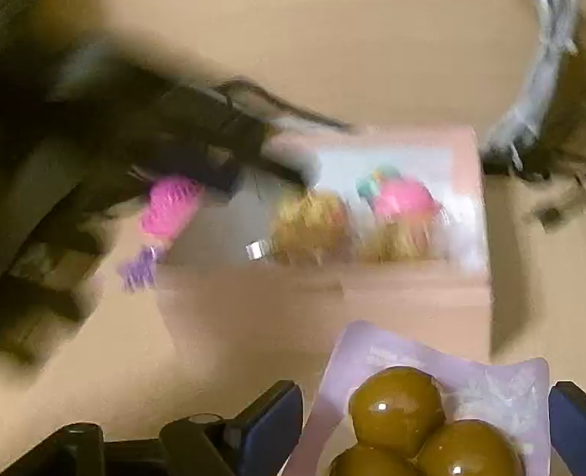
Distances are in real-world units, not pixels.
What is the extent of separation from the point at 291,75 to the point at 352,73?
0.196ft

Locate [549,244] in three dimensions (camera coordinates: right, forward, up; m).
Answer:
(0.191, 0.393, -0.004)

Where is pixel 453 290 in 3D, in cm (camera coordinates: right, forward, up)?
(8.3, 28.5, -2.7)

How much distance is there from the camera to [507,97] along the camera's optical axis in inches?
18.53

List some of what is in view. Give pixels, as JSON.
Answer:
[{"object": "bundled white cable", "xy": [547, 50]}, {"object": "lilac packet", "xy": [482, 391]}, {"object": "pink-rimmed box", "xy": [468, 201]}]

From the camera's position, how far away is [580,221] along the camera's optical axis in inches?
16.08

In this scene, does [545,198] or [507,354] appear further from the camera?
[545,198]

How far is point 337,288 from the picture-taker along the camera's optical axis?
0.302 m

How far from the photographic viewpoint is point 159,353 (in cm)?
36.9

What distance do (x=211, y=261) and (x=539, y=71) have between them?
299 millimetres

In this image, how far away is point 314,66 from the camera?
20.17 inches

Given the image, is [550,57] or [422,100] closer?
[550,57]

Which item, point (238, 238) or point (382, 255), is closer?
point (382, 255)

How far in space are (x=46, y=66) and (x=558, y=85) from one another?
409mm

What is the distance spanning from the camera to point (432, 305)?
29.2 cm

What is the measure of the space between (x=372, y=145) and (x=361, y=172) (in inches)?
0.99

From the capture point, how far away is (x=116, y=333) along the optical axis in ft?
1.306

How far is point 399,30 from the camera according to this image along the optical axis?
470 mm
